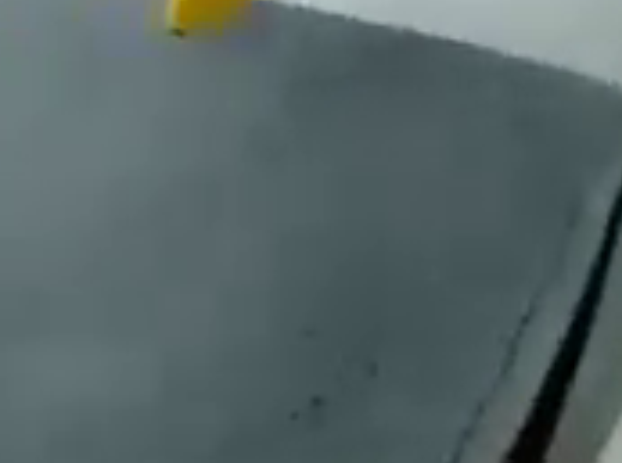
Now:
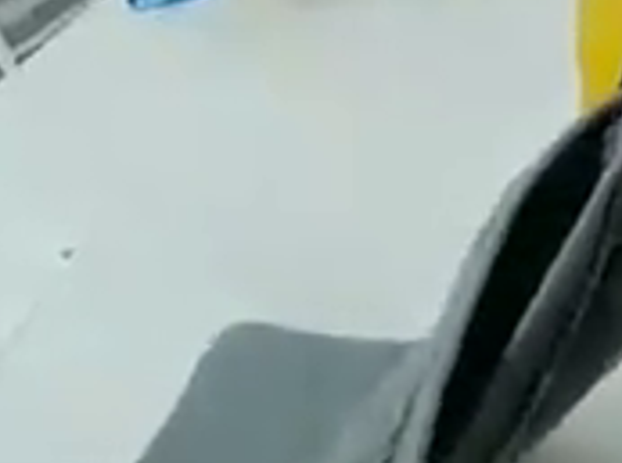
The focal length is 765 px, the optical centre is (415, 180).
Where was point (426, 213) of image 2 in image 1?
out of view
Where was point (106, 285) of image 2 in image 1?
out of view
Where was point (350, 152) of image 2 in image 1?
out of view
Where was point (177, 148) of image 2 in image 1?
out of view
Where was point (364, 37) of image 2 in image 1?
out of view
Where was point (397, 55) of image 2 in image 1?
out of view
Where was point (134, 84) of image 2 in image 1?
out of view
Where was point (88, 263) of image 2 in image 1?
out of view
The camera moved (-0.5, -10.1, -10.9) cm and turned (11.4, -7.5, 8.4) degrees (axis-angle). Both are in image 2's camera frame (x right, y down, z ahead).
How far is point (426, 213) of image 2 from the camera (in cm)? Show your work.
In image 1: out of view, so can't triangulate
Estimated depth ≈ 47.7 cm
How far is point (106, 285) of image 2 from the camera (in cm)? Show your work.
In image 1: out of view, so can't triangulate
Estimated depth ≈ 53.6 cm
